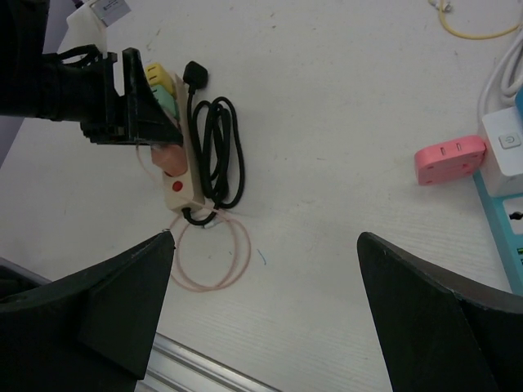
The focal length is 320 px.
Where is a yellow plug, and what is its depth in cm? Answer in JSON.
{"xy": [157, 75], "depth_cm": 46.1}
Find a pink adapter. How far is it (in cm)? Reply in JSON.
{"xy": [453, 159], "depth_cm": 27.6}
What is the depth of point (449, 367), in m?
0.07
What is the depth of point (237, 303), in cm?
39.6
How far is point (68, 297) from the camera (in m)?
0.07
